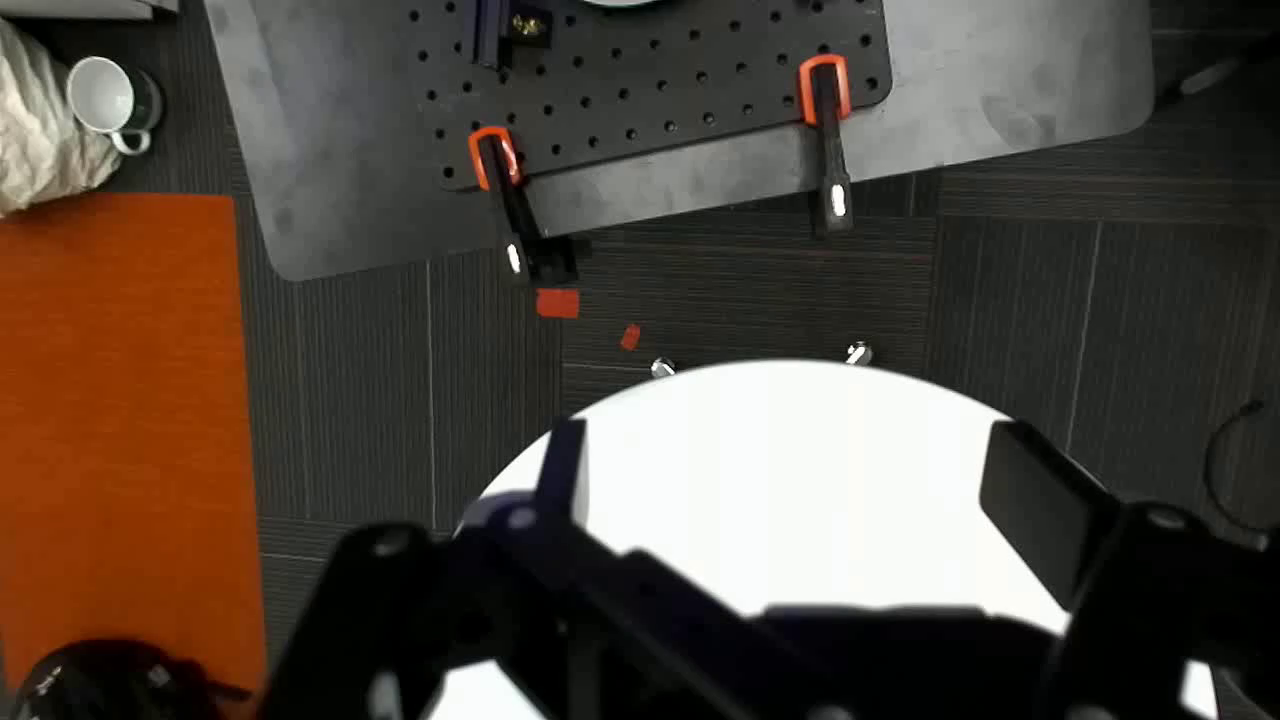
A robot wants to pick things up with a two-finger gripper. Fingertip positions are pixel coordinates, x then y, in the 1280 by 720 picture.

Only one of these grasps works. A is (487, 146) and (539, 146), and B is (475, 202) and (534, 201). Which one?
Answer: B

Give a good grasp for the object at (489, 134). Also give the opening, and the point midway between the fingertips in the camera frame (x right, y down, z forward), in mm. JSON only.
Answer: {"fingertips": [[486, 204], [537, 206]], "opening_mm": 35, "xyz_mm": [-88, -103, 480]}

